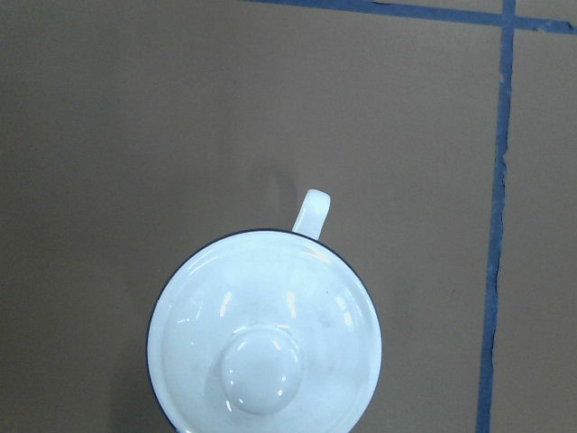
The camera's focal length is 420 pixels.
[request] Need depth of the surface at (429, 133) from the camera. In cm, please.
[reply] Somewhere near 30.4 centimeters.
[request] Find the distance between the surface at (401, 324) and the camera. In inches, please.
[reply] I'd estimate 11.7 inches.
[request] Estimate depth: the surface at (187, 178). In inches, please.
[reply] Roughly 11.8 inches.
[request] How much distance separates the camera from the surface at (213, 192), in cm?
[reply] Somewhere near 30.0 centimeters.
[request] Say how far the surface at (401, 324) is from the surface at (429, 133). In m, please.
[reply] Somewhere around 0.139 meters.
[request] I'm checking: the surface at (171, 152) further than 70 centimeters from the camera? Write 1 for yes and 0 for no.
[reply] 0
